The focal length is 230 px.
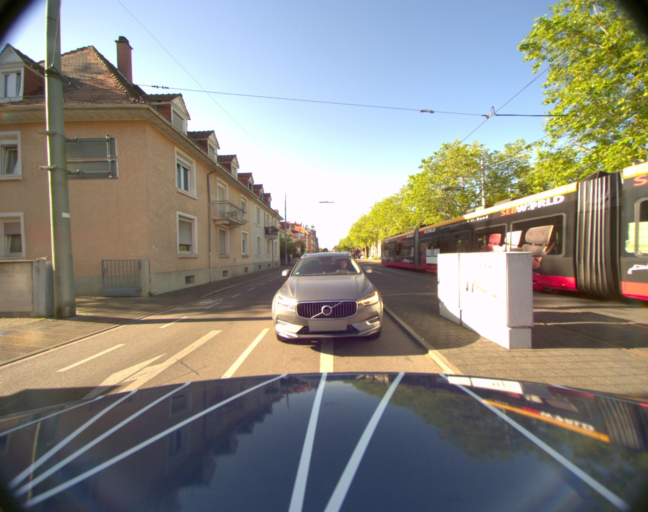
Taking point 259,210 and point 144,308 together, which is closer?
point 144,308

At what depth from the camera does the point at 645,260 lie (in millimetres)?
4880

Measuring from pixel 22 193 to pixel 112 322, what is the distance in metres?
8.31

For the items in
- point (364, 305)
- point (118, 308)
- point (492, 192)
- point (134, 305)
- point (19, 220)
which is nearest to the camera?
point (364, 305)

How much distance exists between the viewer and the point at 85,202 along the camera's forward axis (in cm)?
918

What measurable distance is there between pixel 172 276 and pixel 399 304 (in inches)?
396

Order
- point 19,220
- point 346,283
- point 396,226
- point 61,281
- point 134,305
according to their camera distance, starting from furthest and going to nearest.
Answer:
point 396,226 > point 19,220 > point 134,305 > point 61,281 > point 346,283

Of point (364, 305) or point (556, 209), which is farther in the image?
point (556, 209)

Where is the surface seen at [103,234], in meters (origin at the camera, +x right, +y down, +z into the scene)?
(-8.99, -0.96, 9.22)

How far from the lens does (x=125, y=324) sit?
20.4 ft

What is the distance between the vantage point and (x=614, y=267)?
5.42 metres

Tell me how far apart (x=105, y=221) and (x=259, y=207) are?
16.0 meters

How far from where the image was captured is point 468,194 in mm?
31379

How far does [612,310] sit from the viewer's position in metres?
5.72

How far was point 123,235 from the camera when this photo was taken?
922 centimetres

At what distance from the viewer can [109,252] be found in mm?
9249

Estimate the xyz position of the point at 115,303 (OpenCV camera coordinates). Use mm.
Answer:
(-7831, 1673, 8511)

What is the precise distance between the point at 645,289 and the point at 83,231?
17266mm

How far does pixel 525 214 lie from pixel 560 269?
7.10ft

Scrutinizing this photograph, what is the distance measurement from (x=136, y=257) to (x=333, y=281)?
29.9 ft

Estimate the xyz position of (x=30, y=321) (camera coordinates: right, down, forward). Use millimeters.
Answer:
(-7485, 1601, 5773)

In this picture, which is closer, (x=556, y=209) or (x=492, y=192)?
(x=556, y=209)

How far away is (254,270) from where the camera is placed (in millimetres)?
22330
